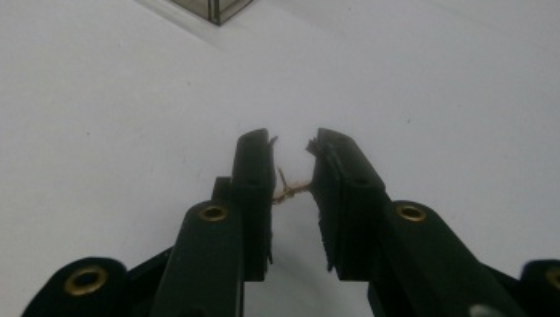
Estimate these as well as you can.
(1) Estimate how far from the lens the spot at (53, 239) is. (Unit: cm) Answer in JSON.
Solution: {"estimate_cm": 11.9}
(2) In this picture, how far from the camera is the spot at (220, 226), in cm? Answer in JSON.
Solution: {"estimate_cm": 6.9}
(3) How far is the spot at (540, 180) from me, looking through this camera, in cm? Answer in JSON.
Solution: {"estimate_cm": 16.8}
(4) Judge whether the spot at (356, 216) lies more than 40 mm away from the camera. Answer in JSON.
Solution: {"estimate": true}
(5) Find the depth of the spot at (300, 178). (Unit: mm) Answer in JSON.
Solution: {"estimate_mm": 147}
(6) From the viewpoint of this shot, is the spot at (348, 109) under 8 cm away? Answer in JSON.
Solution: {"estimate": false}
